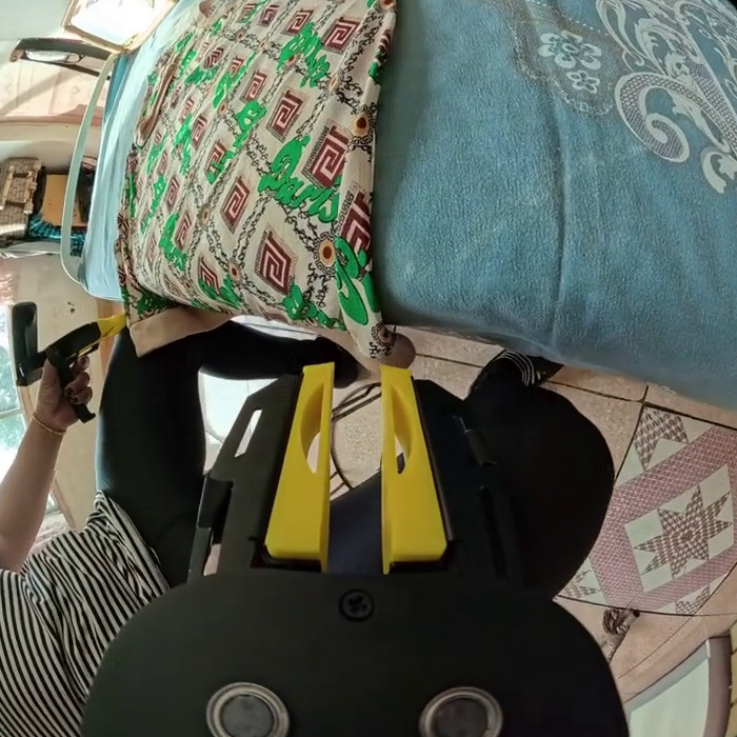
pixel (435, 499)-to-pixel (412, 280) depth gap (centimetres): 8.9
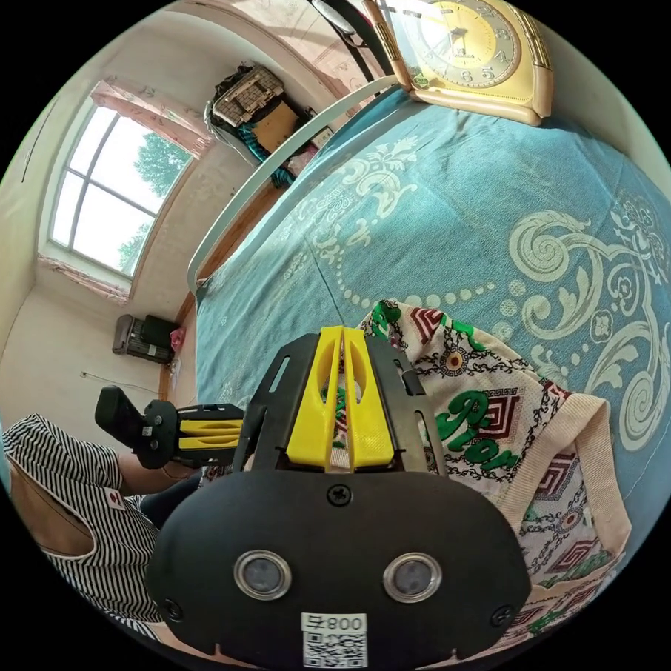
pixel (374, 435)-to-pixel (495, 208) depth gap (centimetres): 6.1
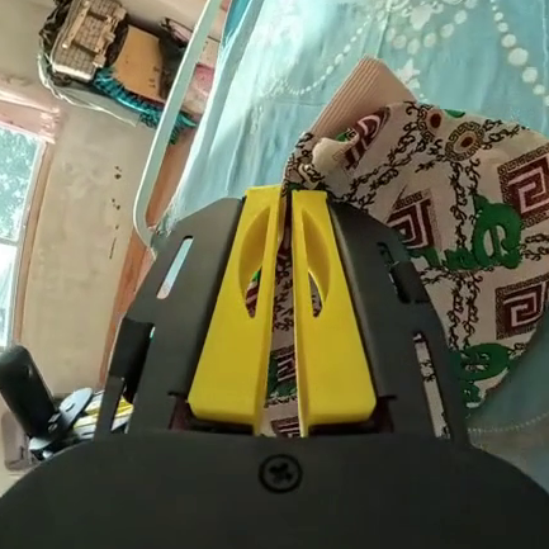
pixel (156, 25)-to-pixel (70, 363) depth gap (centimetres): 138.5
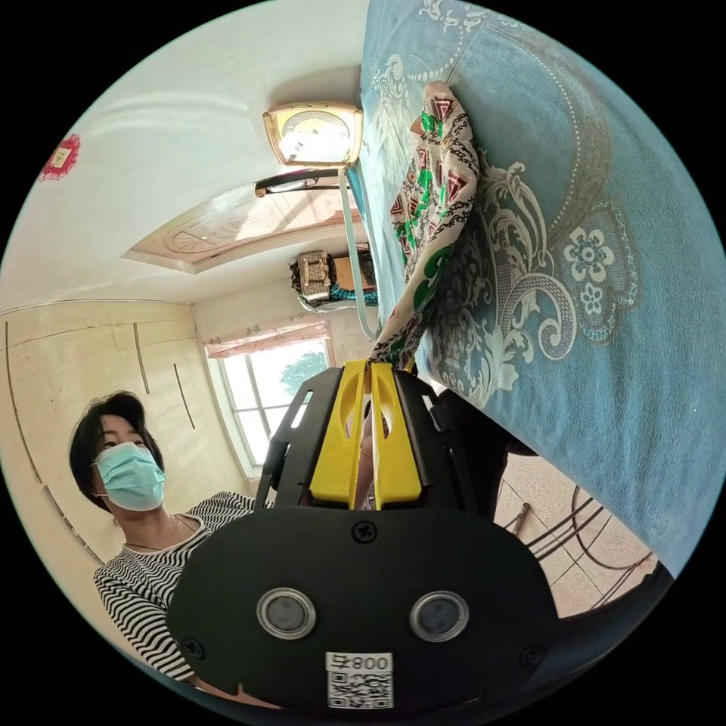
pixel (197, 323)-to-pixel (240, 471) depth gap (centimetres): 68.5
